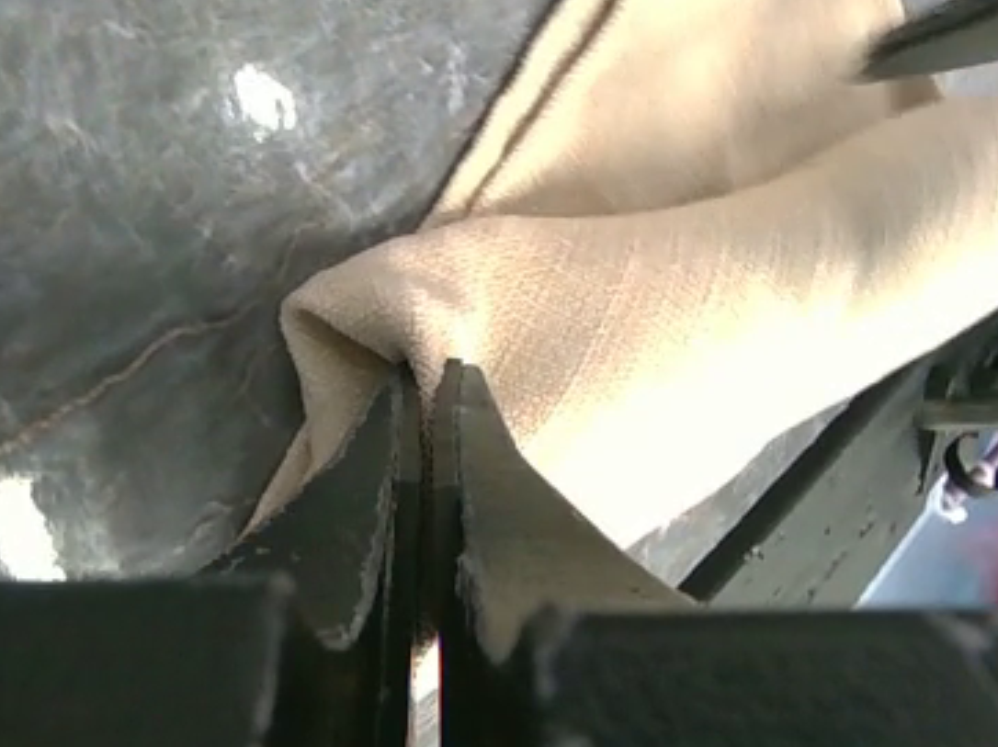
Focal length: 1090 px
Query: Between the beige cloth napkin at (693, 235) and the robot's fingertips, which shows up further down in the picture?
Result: The robot's fingertips.
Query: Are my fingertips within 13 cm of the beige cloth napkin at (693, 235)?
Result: Yes.
